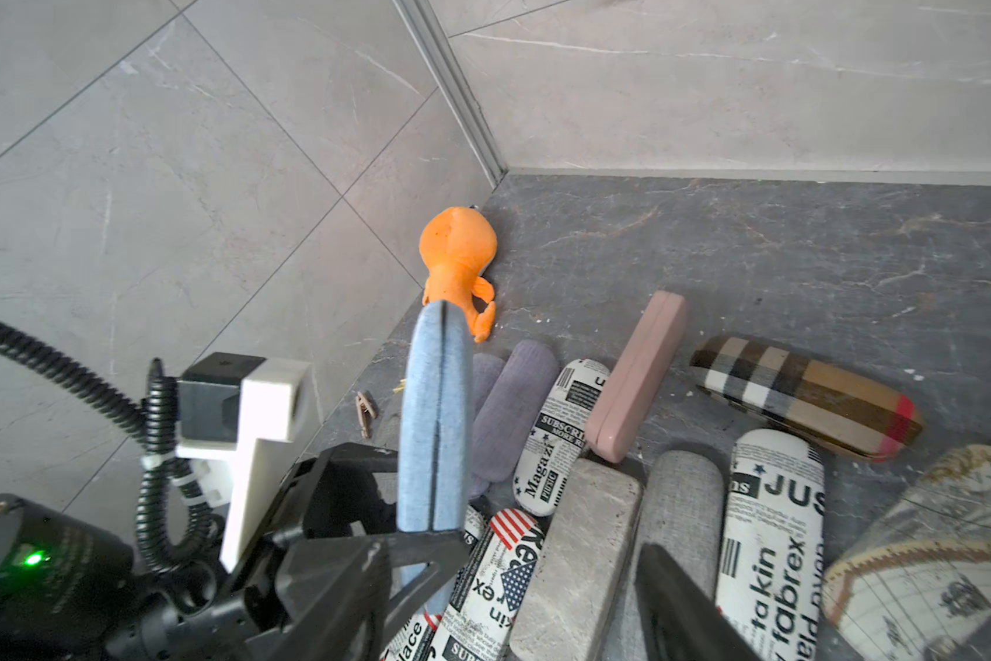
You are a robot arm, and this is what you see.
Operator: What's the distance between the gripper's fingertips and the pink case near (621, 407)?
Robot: 27 cm.
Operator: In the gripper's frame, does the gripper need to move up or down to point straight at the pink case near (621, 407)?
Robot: Down.
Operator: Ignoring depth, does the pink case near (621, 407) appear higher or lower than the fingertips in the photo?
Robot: Higher.
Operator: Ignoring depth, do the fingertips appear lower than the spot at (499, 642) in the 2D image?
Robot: No.
